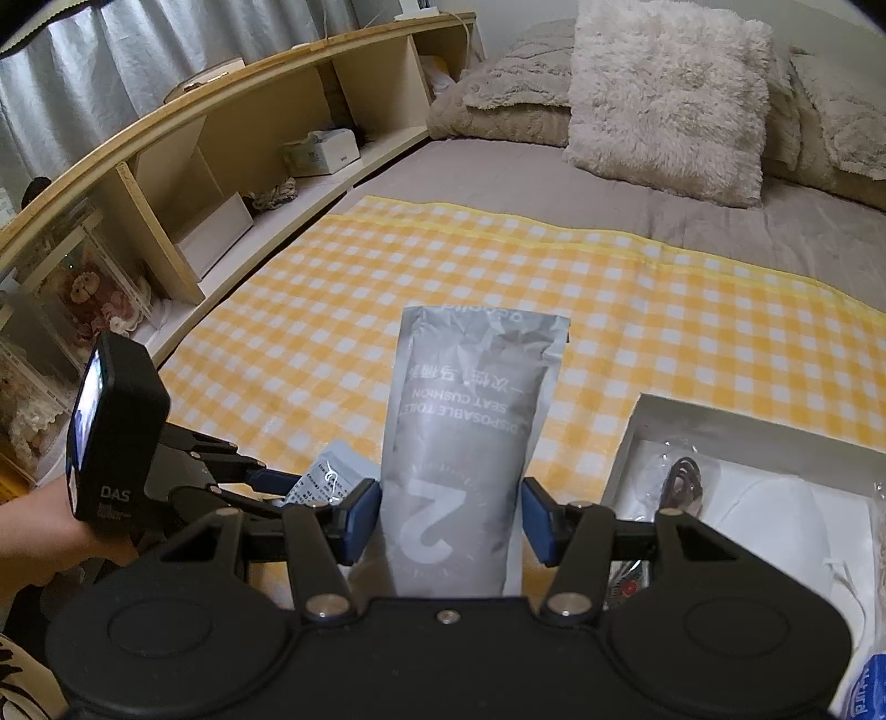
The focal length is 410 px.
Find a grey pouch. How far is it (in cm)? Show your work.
Pixel: (475, 373)
Endpoints: (383, 441), (527, 462)
Apparent span = √((527 − 383)² + (462 − 441)²) = 146 px
True span ≈ 5.1 cm
Depth = focal length × true span ÷ apparent span = 410 × 5.1 ÷ 146 = 14.3 cm
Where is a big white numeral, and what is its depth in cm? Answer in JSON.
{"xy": [447, 498], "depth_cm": 13.1}
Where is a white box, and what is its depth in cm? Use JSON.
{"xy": [216, 234], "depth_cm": 58.7}
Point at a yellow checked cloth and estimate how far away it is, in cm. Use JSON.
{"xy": [284, 371], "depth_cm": 41.4}
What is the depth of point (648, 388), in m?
0.33
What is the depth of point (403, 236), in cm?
55.5
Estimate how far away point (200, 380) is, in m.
0.43
